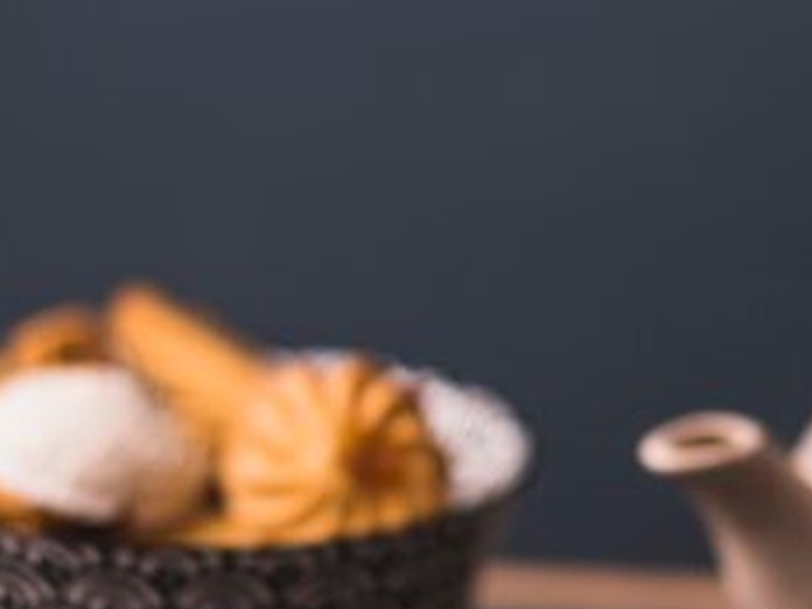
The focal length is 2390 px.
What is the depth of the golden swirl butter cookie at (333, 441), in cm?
88.4
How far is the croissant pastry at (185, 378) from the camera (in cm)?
101.5
